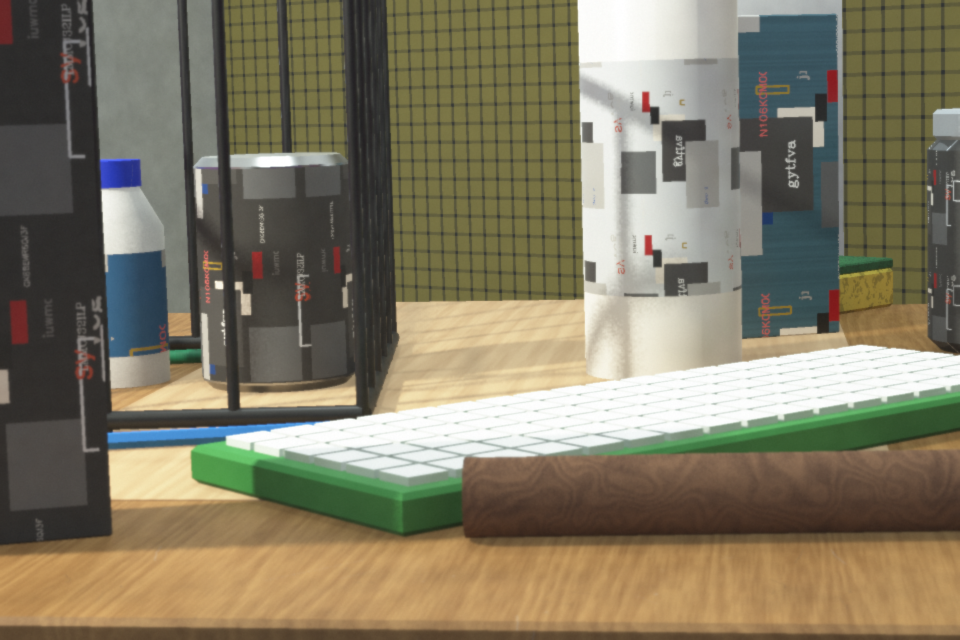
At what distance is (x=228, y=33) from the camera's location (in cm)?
440.5

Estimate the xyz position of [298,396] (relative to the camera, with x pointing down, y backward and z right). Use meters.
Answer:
(0.035, -0.949, -0.084)

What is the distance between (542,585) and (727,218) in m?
0.423

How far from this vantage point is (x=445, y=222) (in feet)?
13.358

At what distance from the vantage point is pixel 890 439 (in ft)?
2.556

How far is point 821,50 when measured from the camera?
1.113 metres

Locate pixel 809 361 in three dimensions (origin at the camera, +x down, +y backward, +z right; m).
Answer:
(0.018, -0.901, 0.145)

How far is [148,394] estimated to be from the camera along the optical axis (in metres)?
0.972

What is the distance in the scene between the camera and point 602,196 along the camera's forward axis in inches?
38.14

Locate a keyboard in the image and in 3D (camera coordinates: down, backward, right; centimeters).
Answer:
(622, 417), at (3.6, -75.8, 5.3)

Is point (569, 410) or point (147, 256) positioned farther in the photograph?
point (147, 256)

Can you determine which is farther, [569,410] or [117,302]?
[117,302]

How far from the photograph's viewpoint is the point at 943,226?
3.383 ft

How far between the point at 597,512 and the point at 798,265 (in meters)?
0.524

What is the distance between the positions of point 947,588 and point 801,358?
34.8 centimetres

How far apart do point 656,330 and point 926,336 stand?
21.7 centimetres

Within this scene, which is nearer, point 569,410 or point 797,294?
point 569,410

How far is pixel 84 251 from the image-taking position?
0.646 m
